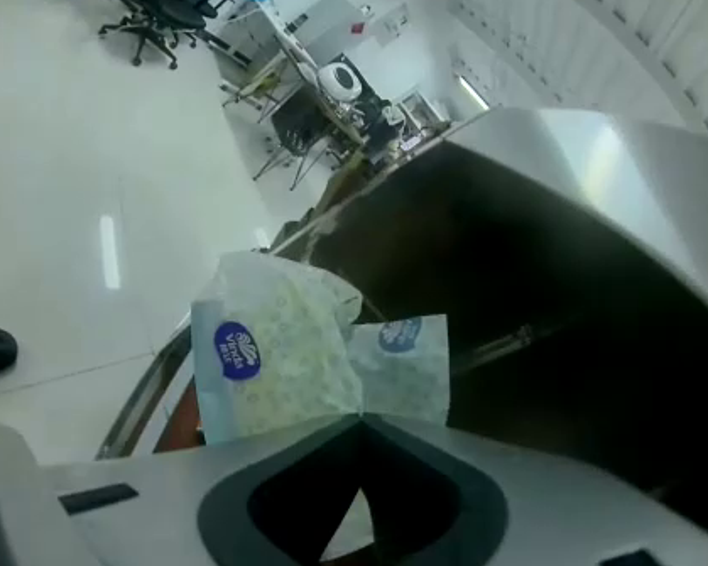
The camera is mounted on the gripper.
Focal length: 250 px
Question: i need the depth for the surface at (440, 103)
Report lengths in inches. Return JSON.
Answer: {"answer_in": 138.1}

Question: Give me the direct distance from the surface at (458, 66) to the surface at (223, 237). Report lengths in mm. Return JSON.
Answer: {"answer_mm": 4069}

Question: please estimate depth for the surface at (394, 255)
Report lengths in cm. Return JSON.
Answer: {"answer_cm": 39.4}

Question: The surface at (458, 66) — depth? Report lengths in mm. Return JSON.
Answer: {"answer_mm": 2956}

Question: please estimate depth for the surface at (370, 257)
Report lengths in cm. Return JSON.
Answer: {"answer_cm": 39.9}

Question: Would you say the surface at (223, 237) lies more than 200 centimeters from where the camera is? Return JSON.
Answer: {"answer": false}

